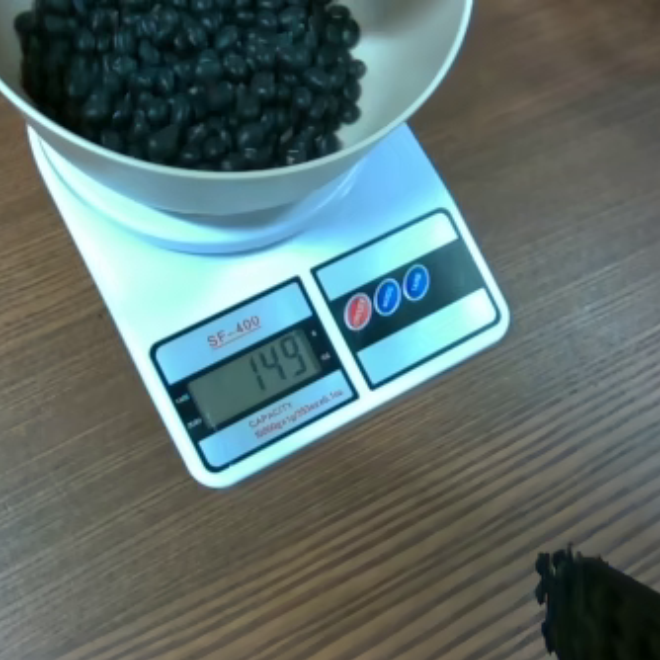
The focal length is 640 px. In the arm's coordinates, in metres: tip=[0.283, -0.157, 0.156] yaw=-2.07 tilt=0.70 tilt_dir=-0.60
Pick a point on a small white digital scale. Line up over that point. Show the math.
Small white digital scale: at (281, 334)
Where the gripper would land: (224, 538)
Offset right in the picture: about 0.020 m
Offset up in the picture: about 0.079 m
Picture right, in the arm's axes = (cos(yaw), sin(yaw)) = (cos(-2.07), sin(-2.07)) = (-0.479, -0.878)
Picture up, in the arm's axes = (-sin(yaw), cos(yaw)) = (0.878, -0.479)
Move = offset right * picture right + offset up * picture up = 0.020 * (-0.479, -0.878) + 0.079 * (0.878, -0.479) = (0.060, -0.055) m
Goal = tip + move = (0.283, -0.157) + (0.060, -0.055) = (0.343, -0.212) m
Length of the move = sqrt(0.060^2 + (-0.055)^2) = 0.081 m
Already lined up (within 0.02 m)? 0.081 >= 0.02, so no
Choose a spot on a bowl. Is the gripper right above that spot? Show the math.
Bowl: at (412, 28)
Where the gripper would land: (224, 538)
Offset right in the picture: about 0.062 m
Offset up in the picture: about 0.183 m
Picture right, in the arm's axes = (cos(yaw), sin(yaw)) = (cos(-2.07), sin(-2.07)) = (-0.479, -0.878)
Picture up, in the arm's axes = (-sin(yaw), cos(yaw)) = (0.878, -0.479)
Move = offset right * picture right + offset up * picture up = 0.062 * (-0.479, -0.878) + 0.183 * (0.878, -0.479) = (0.131, -0.142) m
Goal = tip + move = (0.283, -0.157) + (0.131, -0.142) = (0.414, -0.299) m
Length of the move = sqrt(0.131^2 + (-0.142)^2) = 0.193 m
Lined up (within 0.02 m)? 0.193 >= 0.02, so no
